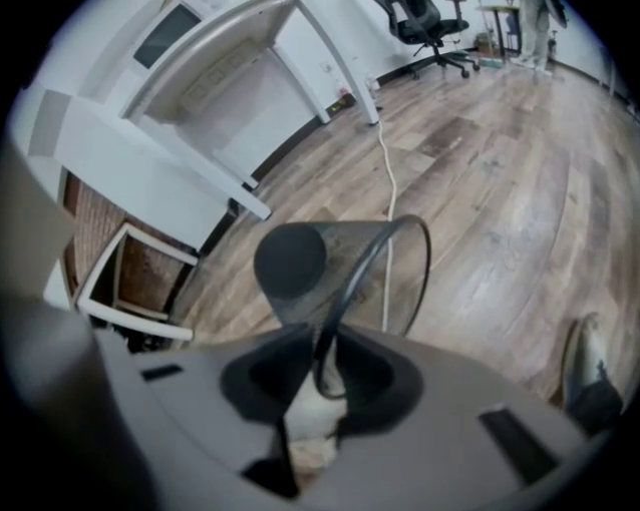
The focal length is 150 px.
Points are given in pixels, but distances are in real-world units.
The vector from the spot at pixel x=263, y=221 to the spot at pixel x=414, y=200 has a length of 668 millimeters.
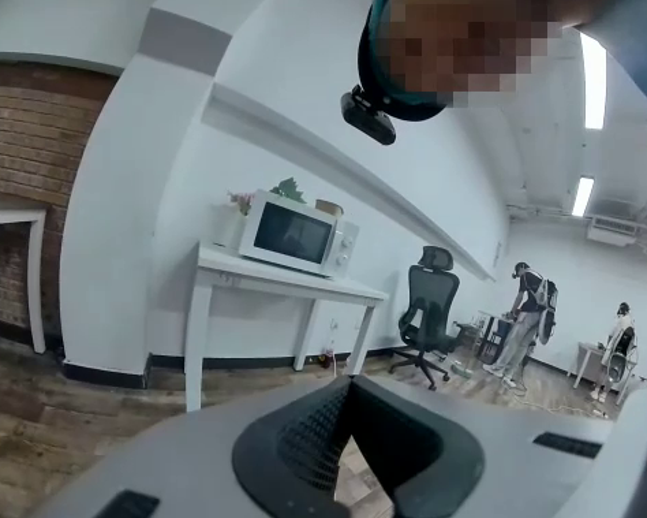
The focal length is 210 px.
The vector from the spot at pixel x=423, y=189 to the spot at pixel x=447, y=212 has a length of 524 millimeters.
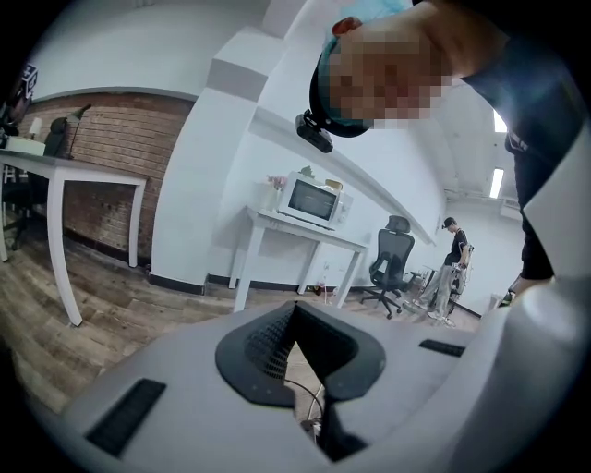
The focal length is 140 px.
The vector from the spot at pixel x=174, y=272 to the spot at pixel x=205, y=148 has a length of 888 millimeters.
